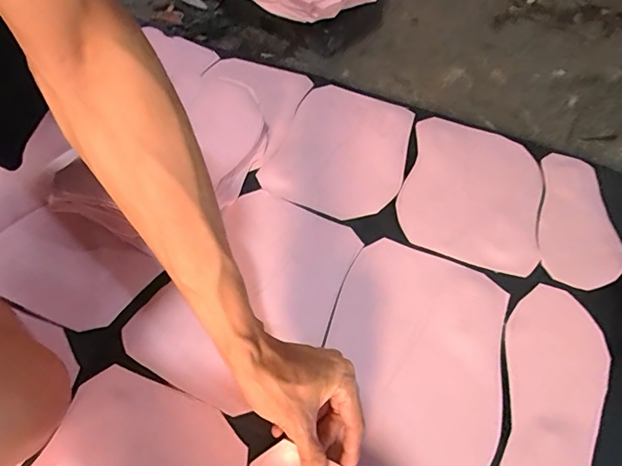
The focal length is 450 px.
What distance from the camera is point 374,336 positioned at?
501mm

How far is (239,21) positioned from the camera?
3.045ft

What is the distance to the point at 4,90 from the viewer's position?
534mm

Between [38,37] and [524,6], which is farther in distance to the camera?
[524,6]

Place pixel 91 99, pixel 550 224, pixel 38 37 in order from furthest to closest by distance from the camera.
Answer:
1. pixel 550 224
2. pixel 91 99
3. pixel 38 37

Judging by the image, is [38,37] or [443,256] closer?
[38,37]

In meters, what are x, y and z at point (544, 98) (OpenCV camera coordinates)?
(0.437, -0.252, 0.838)

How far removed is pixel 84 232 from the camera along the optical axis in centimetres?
56.0

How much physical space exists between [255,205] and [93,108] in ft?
1.022

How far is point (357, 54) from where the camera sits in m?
0.876

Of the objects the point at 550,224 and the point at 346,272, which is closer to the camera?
the point at 346,272

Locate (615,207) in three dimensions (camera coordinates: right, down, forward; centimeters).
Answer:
(41.4, -3.5, 60.9)

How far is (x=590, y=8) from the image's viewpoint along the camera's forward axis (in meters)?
1.048

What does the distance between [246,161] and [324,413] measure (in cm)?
36.3

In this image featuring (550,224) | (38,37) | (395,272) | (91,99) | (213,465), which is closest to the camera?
(38,37)

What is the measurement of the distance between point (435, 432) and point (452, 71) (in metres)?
0.671

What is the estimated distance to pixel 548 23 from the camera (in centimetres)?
115.2

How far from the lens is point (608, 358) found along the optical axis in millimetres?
482

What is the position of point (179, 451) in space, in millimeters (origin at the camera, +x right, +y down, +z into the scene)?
(-122, 203, 416)

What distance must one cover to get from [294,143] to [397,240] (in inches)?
8.73

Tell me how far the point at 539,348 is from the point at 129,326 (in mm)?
445

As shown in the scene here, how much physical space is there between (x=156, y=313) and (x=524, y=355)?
0.401 meters

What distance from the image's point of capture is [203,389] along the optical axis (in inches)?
17.58
